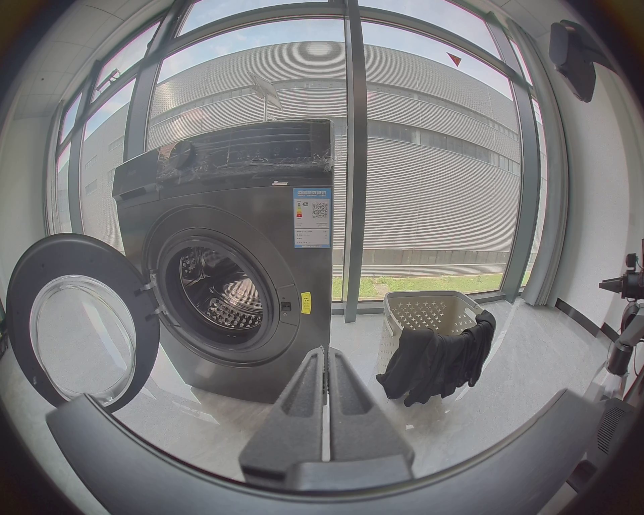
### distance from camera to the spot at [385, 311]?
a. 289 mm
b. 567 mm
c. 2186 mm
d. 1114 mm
b. 567 mm

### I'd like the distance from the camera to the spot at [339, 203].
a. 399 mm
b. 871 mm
b. 871 mm

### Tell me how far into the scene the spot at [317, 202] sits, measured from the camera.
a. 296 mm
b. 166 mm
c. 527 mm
a. 296 mm

